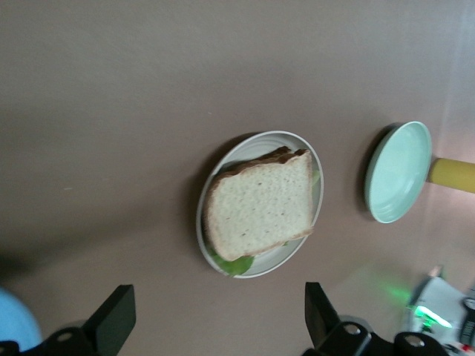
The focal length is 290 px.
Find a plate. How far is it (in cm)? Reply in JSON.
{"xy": [399, 163], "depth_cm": 56.4}
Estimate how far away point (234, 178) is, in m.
0.34
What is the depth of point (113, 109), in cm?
26.3
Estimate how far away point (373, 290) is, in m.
0.68
